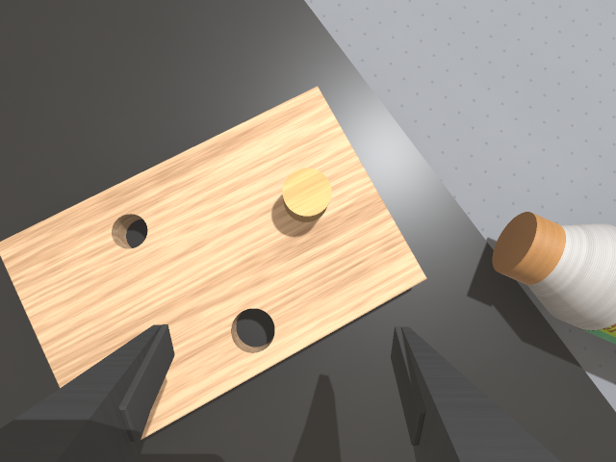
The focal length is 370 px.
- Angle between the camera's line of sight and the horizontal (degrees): 82°
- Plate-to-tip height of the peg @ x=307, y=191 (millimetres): 18 millimetres
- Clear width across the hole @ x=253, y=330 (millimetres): 20 millimetres
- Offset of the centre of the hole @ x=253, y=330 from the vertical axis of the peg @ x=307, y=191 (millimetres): 64 millimetres
